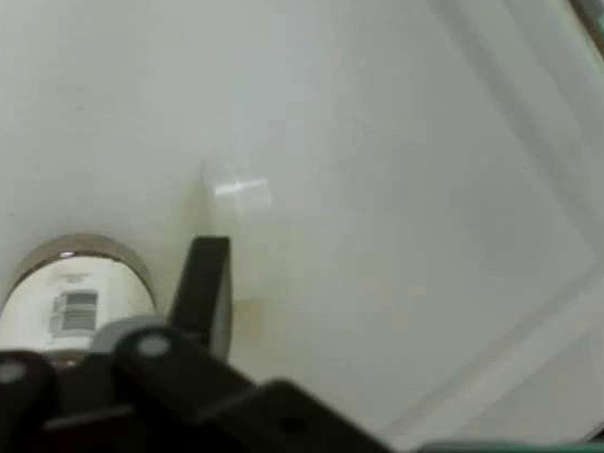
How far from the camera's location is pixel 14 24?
230mm

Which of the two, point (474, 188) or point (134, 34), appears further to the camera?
point (474, 188)

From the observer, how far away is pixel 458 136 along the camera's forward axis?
26.6 centimetres

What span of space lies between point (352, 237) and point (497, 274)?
5.6 centimetres

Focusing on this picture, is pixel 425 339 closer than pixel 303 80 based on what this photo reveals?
No

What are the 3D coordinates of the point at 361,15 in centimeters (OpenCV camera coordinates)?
(1.8, -6.6, 24.8)

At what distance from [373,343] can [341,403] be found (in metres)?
0.024

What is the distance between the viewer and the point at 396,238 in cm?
27.4

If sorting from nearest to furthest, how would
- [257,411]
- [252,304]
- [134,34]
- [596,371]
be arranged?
[257,411], [134,34], [252,304], [596,371]

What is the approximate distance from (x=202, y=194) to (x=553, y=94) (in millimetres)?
121

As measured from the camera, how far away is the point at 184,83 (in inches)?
9.61

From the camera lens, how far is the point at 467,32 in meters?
0.256

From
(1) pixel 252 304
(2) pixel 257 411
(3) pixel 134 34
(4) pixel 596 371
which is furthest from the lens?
(4) pixel 596 371

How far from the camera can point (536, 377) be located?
344mm

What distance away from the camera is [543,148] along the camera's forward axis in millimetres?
273

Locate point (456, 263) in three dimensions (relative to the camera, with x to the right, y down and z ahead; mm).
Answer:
(54, 13, 281)

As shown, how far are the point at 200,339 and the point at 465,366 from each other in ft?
0.621

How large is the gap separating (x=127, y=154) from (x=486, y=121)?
0.117 metres

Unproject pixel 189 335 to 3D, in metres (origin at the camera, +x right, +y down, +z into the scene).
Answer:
(-0.017, 0.016, 0.121)

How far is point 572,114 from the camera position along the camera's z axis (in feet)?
0.892

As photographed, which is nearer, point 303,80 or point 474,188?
point 303,80

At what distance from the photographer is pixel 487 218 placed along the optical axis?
27.8cm

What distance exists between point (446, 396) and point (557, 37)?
0.134 m
